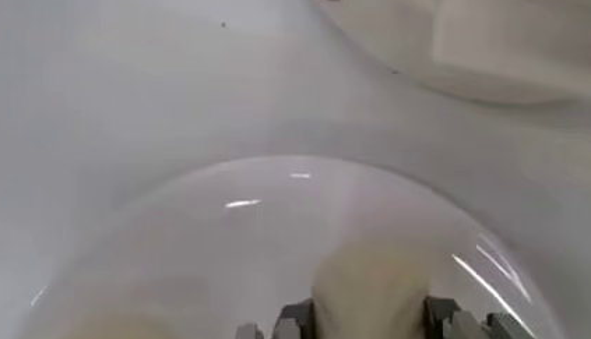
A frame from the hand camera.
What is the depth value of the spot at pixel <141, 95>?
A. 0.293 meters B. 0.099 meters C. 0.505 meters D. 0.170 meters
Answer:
A
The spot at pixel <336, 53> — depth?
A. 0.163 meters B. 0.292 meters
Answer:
B
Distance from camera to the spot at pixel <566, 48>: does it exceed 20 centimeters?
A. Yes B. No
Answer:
B
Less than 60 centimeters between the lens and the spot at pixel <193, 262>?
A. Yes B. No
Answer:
A
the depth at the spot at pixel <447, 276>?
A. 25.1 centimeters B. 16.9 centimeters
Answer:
A
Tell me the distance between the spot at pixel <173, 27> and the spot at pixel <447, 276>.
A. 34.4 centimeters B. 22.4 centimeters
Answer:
B
